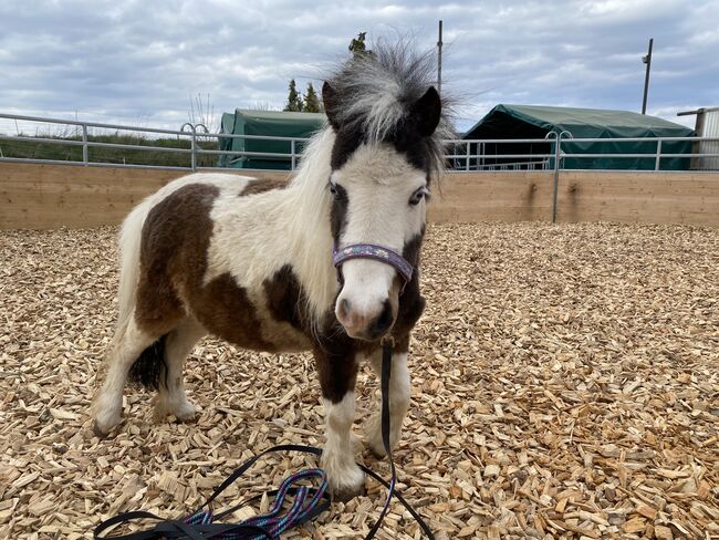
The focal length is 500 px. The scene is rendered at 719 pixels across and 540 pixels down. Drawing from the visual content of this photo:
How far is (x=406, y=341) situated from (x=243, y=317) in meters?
0.83

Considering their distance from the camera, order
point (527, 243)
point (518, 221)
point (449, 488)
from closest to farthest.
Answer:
point (449, 488)
point (527, 243)
point (518, 221)

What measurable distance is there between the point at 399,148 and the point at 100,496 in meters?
2.13

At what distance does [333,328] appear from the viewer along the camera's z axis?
7.04 feet

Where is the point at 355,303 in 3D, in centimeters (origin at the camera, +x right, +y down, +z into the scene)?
(-1, 11, 160)

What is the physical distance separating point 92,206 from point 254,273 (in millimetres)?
7771

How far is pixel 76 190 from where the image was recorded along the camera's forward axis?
344 inches

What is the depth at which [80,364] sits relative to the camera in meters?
3.66

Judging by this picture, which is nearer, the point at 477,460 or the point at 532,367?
the point at 477,460

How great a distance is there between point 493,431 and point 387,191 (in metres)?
1.81

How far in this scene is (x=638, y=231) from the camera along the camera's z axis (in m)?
8.99

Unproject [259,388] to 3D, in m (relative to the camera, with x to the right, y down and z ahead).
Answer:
(-0.70, 0.83, 3.50)

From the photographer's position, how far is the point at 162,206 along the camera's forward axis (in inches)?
115

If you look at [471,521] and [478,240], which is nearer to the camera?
[471,521]

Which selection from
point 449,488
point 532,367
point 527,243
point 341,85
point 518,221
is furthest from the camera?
point 518,221

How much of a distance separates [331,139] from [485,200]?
360 inches

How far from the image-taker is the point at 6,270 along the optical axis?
583 cm

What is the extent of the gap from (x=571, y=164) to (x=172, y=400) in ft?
47.9

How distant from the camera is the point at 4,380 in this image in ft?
11.1

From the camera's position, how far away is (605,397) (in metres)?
3.22

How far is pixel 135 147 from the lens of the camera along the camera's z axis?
32.0 feet

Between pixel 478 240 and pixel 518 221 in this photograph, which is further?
pixel 518 221

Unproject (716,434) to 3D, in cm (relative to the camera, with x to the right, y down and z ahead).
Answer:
(201, 92, 280)
